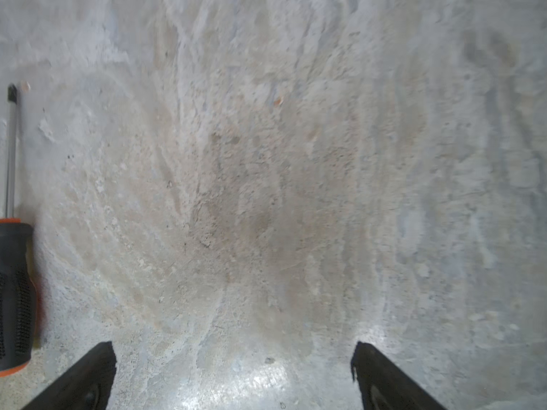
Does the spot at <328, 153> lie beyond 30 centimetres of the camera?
no

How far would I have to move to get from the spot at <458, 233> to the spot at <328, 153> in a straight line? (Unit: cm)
7.4 centimetres

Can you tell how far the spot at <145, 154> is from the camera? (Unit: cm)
15.2 centimetres

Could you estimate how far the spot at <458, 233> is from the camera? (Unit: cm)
13.9 centimetres

